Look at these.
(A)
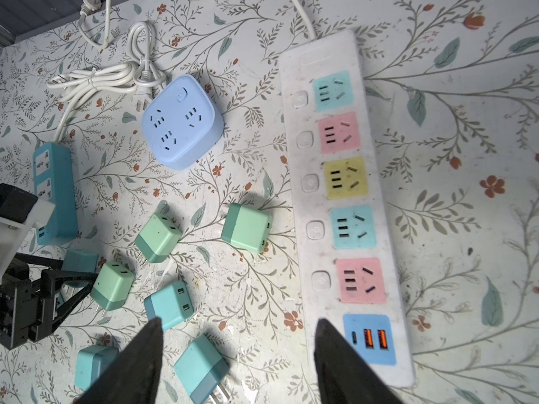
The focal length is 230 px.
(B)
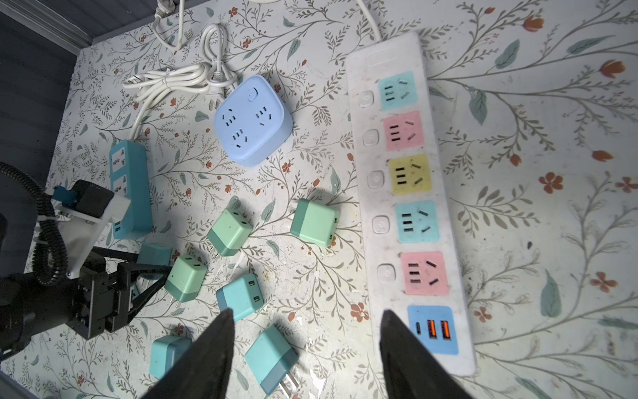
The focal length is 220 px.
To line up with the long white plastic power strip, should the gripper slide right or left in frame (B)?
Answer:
right
